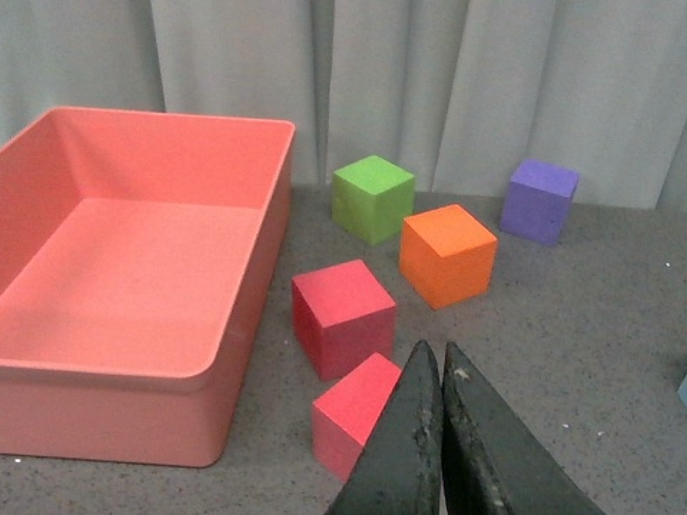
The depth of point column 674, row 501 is 35.4 cm.
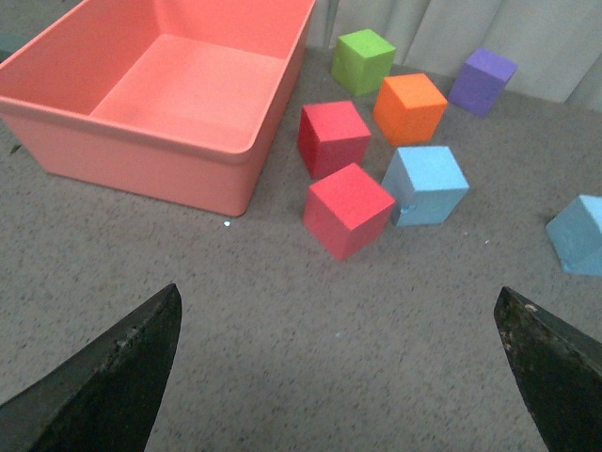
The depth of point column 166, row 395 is 28.0 cm.
